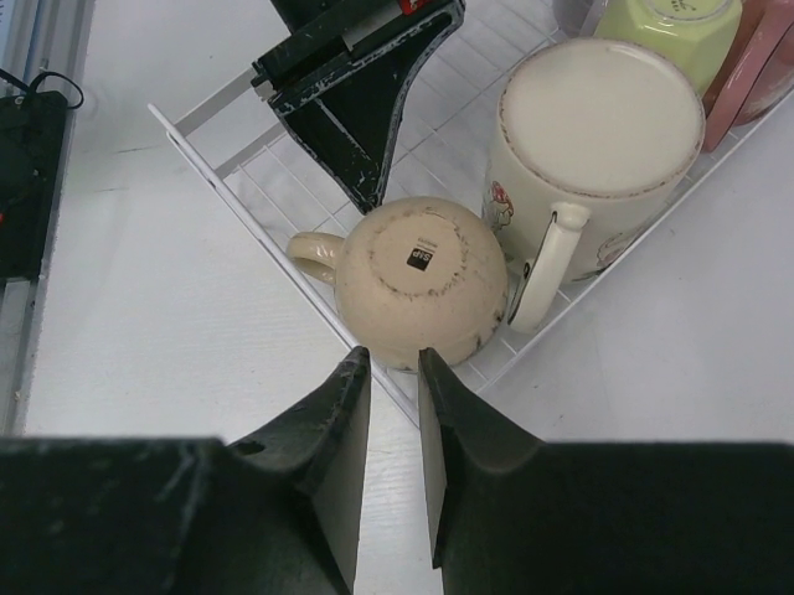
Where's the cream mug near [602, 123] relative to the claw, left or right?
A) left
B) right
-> B) right
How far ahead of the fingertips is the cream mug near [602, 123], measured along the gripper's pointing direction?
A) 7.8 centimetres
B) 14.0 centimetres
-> B) 14.0 centimetres
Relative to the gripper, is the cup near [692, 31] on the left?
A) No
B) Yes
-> A) No
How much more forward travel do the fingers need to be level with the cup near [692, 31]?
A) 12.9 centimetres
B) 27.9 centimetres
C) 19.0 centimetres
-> C) 19.0 centimetres
